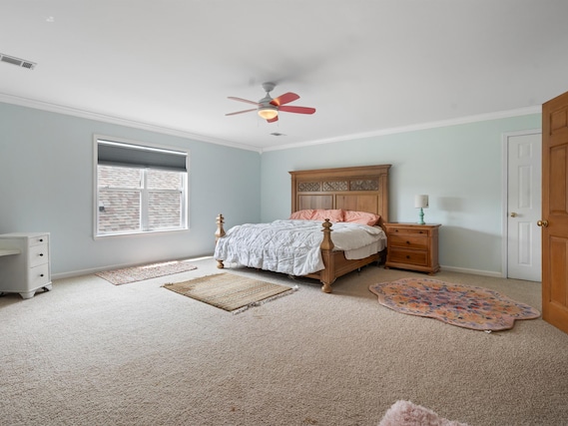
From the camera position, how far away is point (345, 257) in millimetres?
4219

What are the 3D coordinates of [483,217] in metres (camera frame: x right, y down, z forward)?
(3.03, 0.08, 4.74)

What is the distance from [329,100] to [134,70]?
7.63 feet

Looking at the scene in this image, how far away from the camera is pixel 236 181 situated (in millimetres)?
6785

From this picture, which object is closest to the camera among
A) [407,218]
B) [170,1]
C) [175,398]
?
[175,398]

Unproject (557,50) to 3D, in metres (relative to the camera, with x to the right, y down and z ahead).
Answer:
(2.39, -1.42, 2.76)

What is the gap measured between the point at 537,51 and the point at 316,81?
1967mm

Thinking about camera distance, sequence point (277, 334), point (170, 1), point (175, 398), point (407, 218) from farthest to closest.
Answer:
point (407, 218) → point (277, 334) → point (170, 1) → point (175, 398)

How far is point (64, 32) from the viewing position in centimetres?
235

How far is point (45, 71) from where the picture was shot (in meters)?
3.03

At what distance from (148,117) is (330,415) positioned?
467 cm

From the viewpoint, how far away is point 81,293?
11.8 ft

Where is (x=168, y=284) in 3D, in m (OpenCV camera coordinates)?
(-1.54, 0.95, 3.96)

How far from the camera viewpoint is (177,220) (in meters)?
5.78

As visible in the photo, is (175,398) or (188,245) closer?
(175,398)

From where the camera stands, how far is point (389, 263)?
16.6 ft

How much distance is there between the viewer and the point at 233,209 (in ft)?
22.1

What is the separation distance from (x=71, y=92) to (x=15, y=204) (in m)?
1.64

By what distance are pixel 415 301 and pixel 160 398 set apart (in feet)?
9.02

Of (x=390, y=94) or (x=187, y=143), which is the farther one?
(x=187, y=143)

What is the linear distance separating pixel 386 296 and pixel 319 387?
1988 mm

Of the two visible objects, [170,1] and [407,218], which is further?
[407,218]

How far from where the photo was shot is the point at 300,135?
19.7ft
